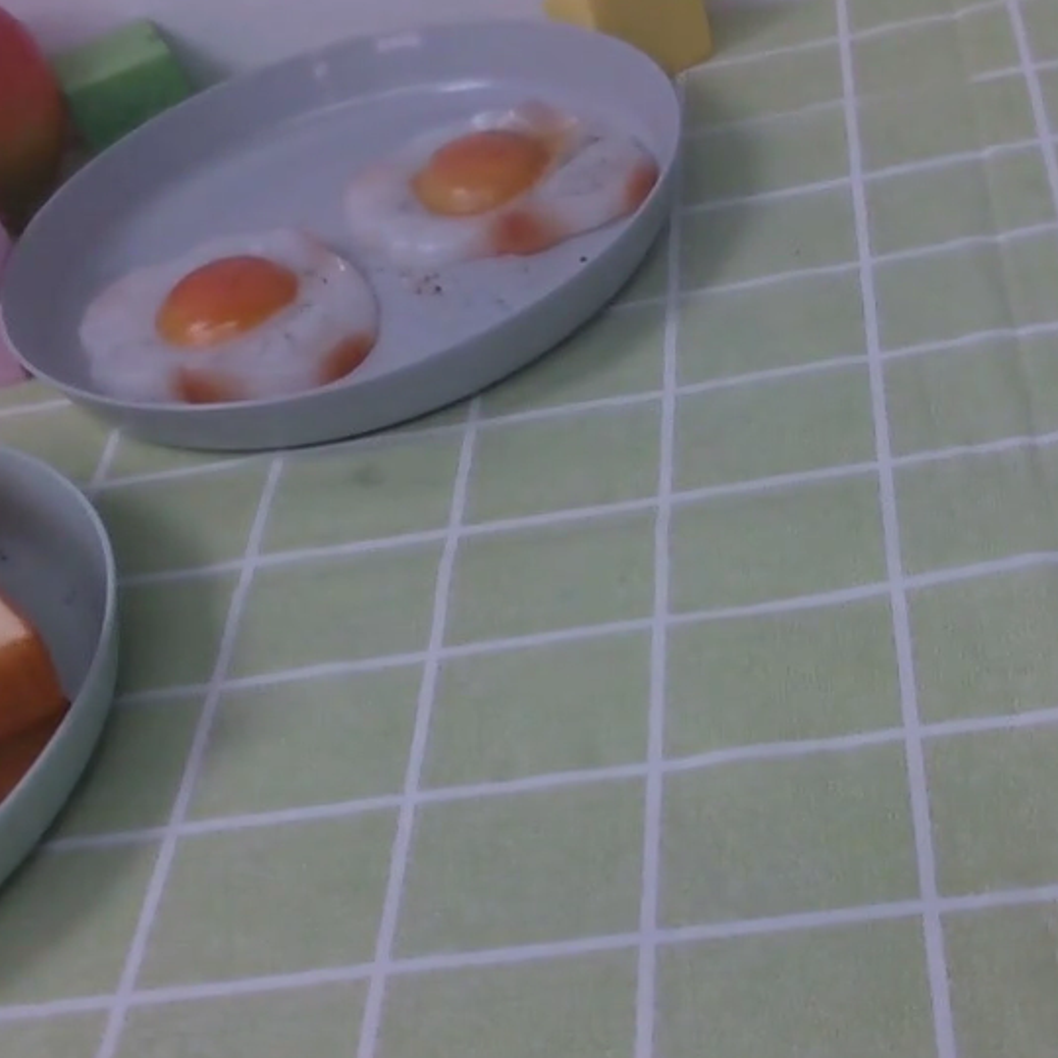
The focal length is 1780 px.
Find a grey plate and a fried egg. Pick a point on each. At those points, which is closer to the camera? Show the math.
Grey plate: pixel (244, 159), depth ≈ 54.0 cm
Fried egg: pixel (234, 322), depth ≈ 46.6 cm
Comparison: 46.6 < 54.0
Closer: fried egg
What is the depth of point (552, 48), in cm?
52.1
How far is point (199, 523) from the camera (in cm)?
42.2
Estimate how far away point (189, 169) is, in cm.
53.6
